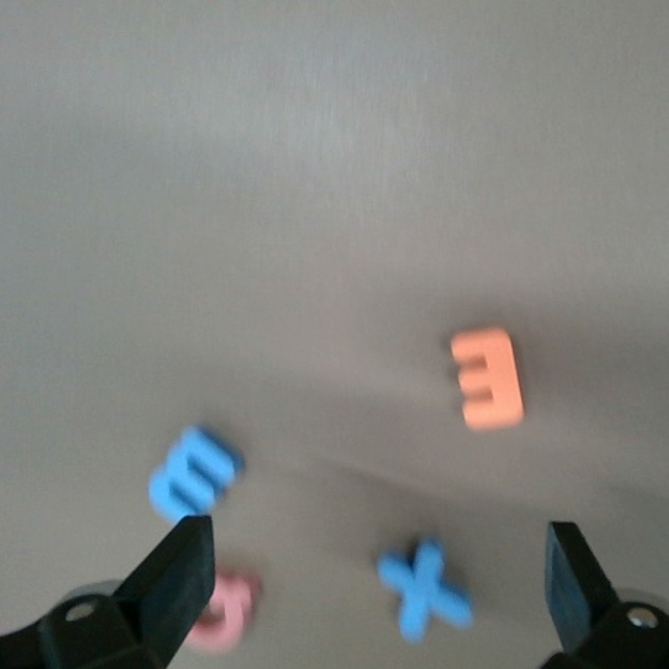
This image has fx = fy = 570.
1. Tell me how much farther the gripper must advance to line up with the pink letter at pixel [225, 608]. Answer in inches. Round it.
2 in
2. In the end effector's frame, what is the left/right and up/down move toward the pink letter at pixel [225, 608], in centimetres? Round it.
left 7 cm / down 5 cm
